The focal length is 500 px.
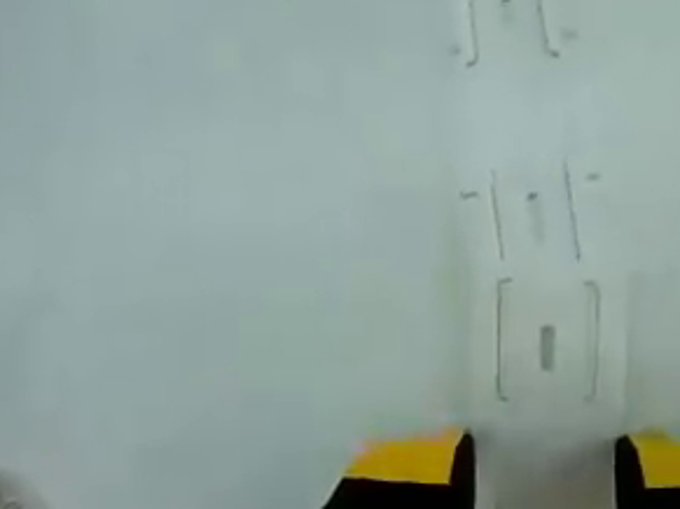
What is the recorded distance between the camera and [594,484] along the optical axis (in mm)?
114

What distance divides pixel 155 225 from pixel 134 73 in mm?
68

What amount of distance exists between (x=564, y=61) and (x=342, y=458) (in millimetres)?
143

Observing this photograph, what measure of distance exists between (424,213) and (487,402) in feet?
0.19

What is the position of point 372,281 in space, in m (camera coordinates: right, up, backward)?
(0.010, -0.008, -0.149)

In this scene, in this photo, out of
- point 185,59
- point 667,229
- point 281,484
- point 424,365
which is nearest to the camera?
point 667,229

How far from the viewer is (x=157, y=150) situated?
186 millimetres

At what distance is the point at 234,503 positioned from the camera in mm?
172

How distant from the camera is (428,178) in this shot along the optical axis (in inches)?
5.60

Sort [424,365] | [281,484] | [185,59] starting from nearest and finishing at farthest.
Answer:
[424,365] < [281,484] < [185,59]

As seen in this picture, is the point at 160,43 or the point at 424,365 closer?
the point at 424,365

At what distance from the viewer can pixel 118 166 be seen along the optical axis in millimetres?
196

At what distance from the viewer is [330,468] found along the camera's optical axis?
15.5 cm

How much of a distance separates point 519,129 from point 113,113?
6.81 inches

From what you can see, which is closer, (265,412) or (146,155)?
(265,412)

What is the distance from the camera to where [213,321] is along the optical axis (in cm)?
17.3

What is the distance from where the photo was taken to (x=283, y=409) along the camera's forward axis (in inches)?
6.35

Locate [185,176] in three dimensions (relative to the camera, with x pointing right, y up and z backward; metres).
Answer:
(-0.060, 0.027, -0.179)

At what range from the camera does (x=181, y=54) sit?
18.5cm

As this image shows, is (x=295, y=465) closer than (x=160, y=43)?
Yes

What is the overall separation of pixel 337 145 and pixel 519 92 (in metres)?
0.06

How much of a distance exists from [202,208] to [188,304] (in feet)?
0.11

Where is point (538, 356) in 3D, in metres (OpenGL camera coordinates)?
(0.053, -0.029, -0.125)
